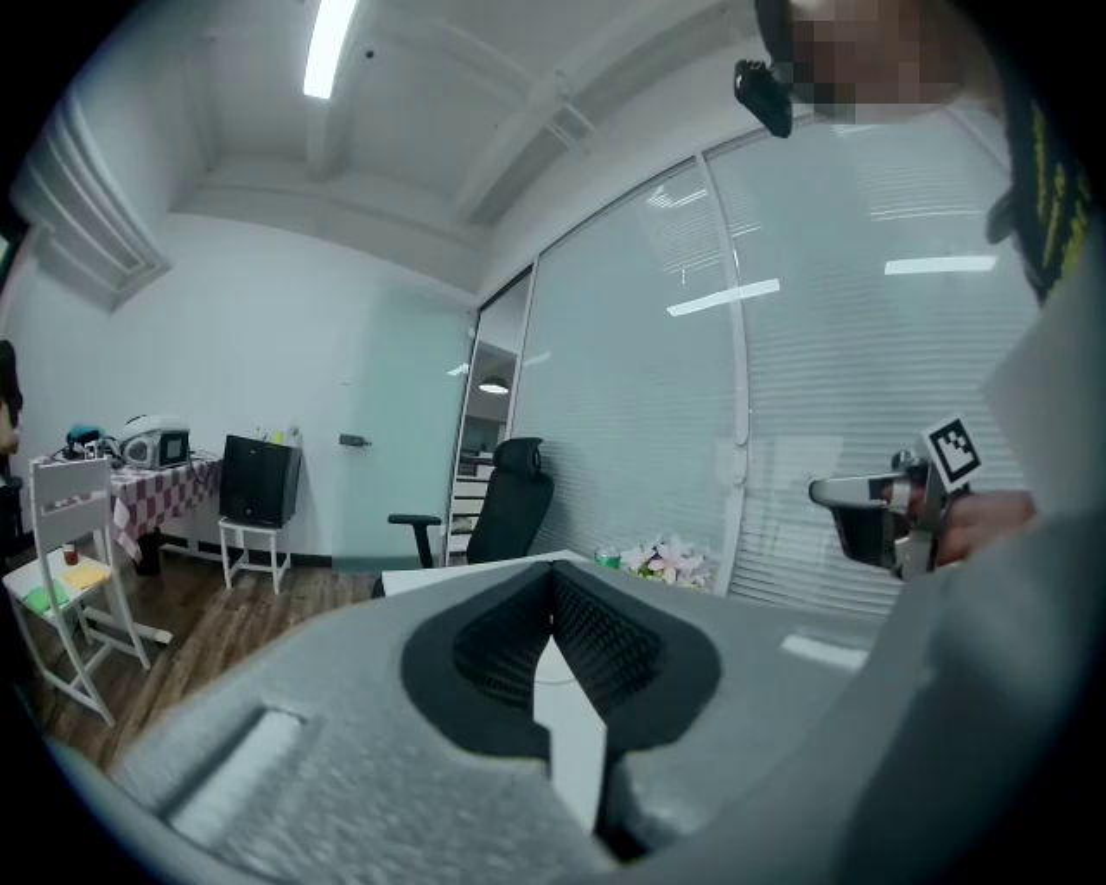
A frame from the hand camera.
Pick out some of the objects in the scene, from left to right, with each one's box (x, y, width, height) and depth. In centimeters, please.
black office chair: [389, 437, 166, 132]; 104.1 cm
white flower bouquet: [620, 536, 97, 55]; 41.8 cm

